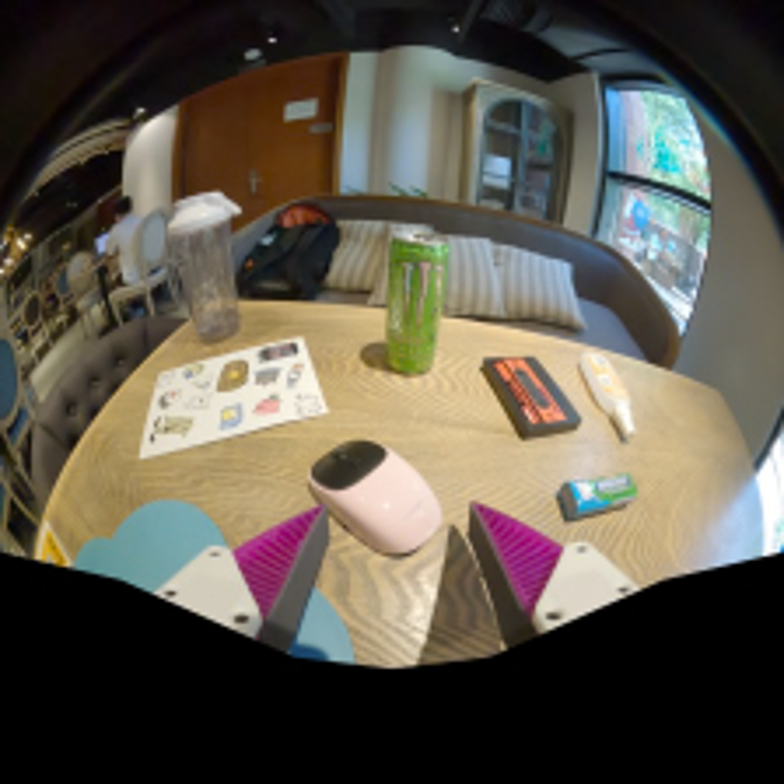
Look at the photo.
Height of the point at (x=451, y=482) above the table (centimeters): 0.0
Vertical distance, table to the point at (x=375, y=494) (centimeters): 3.2
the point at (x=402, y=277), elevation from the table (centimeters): 11.4
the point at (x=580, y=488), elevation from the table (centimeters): 2.1
